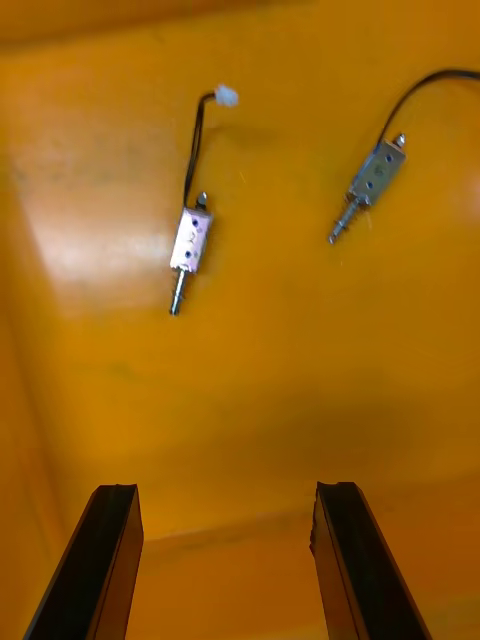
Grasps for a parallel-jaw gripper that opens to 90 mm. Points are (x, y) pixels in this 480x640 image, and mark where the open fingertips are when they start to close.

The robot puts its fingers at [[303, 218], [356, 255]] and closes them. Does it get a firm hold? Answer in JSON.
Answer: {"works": false, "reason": "slips"}

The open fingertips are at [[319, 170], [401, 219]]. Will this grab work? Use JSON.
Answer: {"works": true}

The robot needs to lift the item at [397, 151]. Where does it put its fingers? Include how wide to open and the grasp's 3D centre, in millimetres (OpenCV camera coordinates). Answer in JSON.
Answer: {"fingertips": [[333, 167], [391, 213]], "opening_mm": 38, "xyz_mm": [67, -61, 199]}

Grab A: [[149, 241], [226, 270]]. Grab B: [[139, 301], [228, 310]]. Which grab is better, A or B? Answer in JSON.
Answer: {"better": "A", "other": "slips"}

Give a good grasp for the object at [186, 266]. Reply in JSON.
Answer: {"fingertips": [[152, 251], [223, 267]]}

